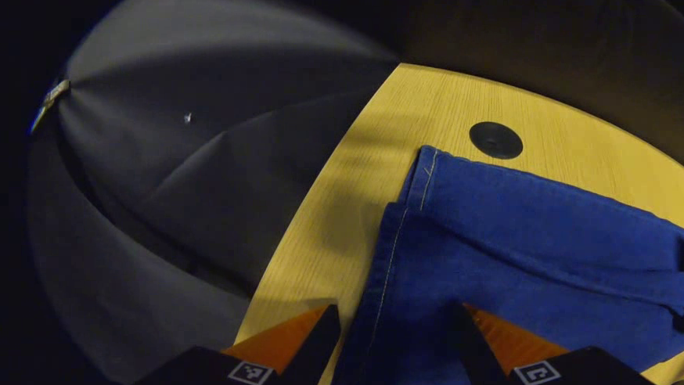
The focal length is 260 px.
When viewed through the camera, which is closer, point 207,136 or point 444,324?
point 444,324

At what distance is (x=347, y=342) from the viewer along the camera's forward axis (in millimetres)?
129

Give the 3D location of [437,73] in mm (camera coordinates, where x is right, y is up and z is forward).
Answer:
(112, 177, 279)

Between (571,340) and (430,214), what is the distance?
154 mm

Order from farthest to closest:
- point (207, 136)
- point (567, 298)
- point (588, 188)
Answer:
point (207, 136)
point (588, 188)
point (567, 298)

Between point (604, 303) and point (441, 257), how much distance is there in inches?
5.81

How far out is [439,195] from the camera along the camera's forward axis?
175 mm

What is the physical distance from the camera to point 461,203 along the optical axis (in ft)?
0.547

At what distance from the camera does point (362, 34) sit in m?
0.263

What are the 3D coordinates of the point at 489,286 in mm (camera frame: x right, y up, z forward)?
(90, -68, 131)

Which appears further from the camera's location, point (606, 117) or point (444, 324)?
point (606, 117)

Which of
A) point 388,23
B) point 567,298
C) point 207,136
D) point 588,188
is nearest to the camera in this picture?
point 567,298

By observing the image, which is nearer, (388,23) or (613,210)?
(613,210)

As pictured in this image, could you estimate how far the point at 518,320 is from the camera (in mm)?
111

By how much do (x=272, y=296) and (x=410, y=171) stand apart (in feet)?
0.482

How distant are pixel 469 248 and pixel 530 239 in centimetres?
4.9

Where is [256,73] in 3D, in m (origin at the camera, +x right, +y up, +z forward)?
(-0.128, 0.183, 0.300)

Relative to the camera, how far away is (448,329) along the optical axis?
121mm

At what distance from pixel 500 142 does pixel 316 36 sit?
25.8 cm

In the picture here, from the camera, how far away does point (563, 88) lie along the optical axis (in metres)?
0.194

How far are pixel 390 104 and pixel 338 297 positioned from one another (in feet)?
0.705

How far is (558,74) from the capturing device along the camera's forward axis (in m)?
0.180

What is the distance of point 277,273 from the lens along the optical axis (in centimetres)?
16.4
